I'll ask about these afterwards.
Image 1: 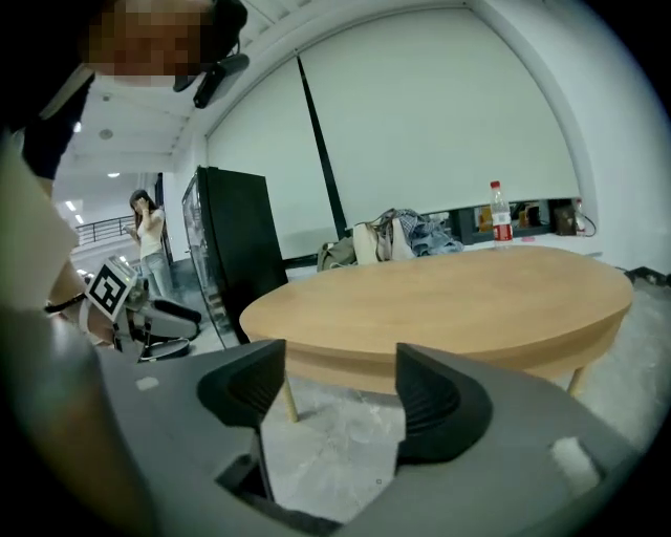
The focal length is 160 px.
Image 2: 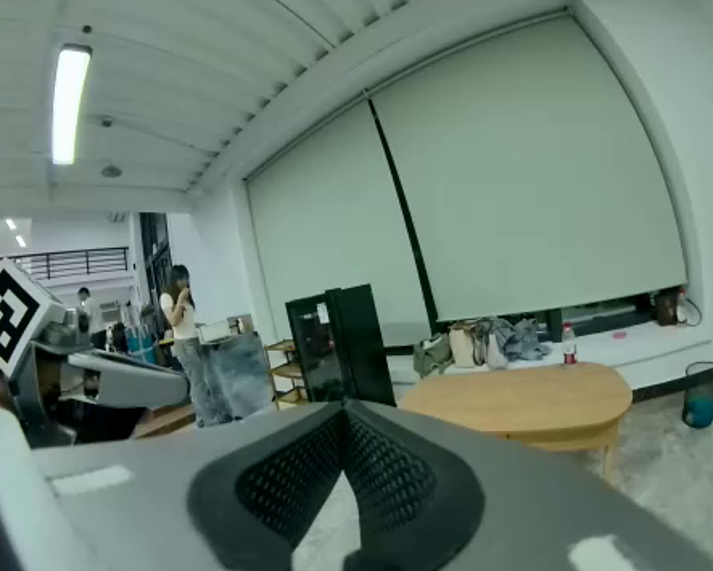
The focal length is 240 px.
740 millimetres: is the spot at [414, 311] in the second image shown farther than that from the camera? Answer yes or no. yes
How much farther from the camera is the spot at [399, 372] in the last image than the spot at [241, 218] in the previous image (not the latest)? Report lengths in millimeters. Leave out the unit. 983
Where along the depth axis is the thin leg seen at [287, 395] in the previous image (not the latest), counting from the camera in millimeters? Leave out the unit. 410
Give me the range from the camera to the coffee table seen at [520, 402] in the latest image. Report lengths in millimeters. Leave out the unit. 804
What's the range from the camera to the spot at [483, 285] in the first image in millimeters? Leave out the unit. 234
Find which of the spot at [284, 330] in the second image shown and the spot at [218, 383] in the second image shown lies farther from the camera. spot at [284, 330] in the second image shown
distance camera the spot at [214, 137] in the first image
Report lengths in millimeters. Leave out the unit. 1489
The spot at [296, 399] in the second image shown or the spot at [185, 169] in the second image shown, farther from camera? spot at [185, 169] in the second image shown
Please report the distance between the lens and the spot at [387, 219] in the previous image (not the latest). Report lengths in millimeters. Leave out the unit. 774
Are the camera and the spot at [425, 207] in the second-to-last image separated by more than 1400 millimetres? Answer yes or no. no
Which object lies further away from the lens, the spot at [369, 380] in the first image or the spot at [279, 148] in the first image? spot at [279, 148] in the first image
